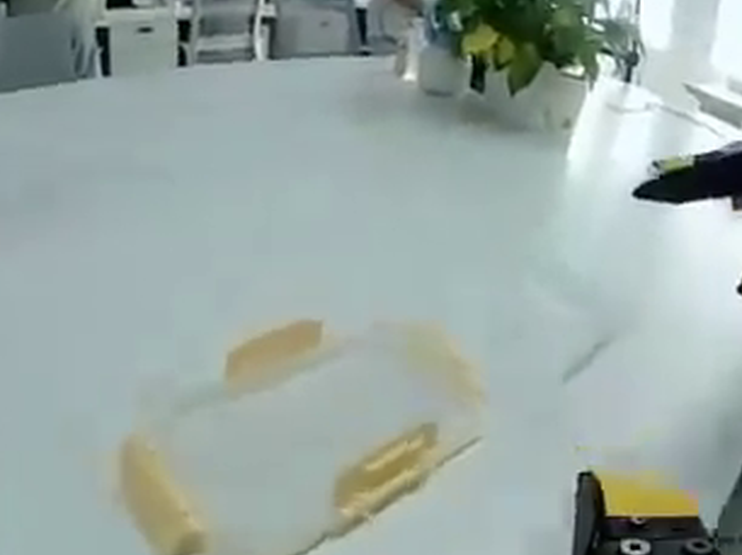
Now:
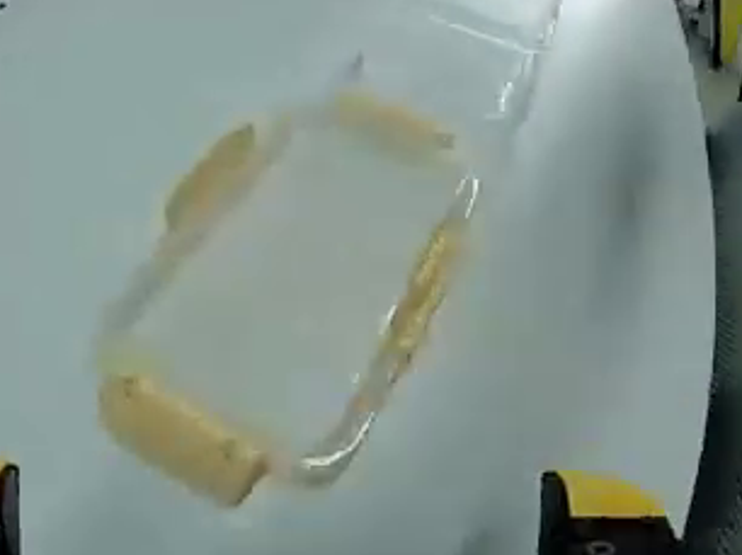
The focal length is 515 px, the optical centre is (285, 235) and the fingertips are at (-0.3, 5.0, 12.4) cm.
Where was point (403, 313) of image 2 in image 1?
[346, 487]
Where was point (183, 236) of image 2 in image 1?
[233, 384]
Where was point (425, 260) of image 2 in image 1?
[383, 455]
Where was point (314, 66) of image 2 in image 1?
[414, 298]
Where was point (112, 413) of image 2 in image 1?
[120, 466]
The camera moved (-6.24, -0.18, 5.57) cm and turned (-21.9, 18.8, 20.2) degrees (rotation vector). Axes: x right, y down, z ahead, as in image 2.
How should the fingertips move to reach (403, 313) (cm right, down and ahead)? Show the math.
Match in image 1: (346, 487)
Lens distortion: too large to triangulate
Estimated depth ~ 19.5 cm
Right of the camera ~ 4.6 cm
Down from the camera ~ 3.1 cm
From the fingertips = (right, down, depth) - fingertips = (4.6, 3.1, 19.5) - (-0.3, 5.0, 12.4) = (4.9, -1.9, 7.1) cm
Between the fingers? no
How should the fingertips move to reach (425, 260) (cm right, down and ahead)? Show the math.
Match in image 1: (383, 455)
Lens distortion: too large to triangulate
Estimated depth ~ 21.0 cm
Right of the camera ~ 5.9 cm
Down from the camera ~ 1.1 cm
From the fingertips = (right, down, depth) - fingertips = (5.9, 1.1, 21.0) - (-0.3, 5.0, 12.4) = (6.2, -3.9, 8.6) cm
Between the fingers? no
